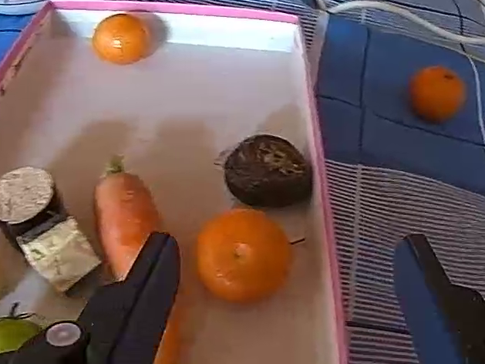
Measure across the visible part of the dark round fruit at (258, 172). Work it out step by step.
True size: about 4.3 cm
Edge pixels: (223, 172), (311, 172)
Apparent size = 311 - 223 = 88 px
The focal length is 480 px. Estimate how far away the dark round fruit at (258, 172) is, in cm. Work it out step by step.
Depth = focal length * true size / apparent size = 480 * 4.3 / 88 = 23.5 cm
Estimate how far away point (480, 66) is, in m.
0.376
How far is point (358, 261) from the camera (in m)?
0.229
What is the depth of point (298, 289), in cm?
20.6
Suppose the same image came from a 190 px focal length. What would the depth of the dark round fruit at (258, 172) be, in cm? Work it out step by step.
Depth = focal length * true size / apparent size = 190 * 4.3 / 88 = 9.3 cm
